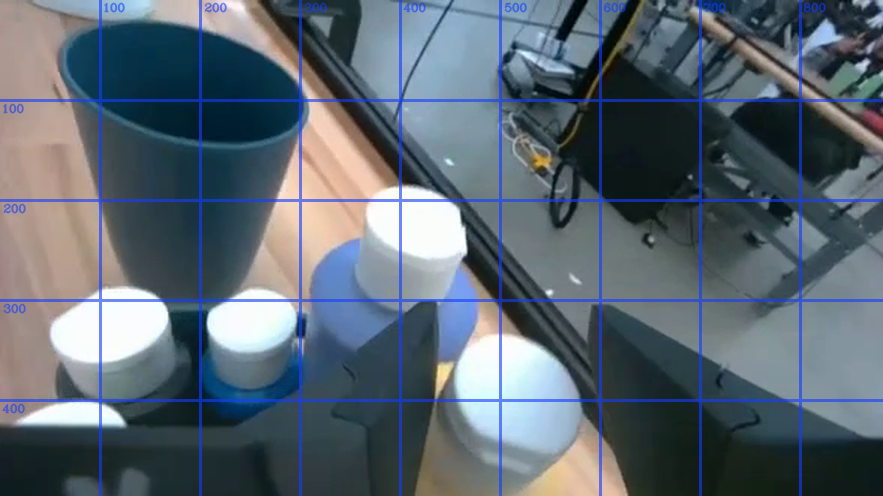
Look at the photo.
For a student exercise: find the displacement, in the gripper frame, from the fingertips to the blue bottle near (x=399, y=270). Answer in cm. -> left by 3.0 centimeters, up by 1.3 centimeters, forward by 1.9 centimeters
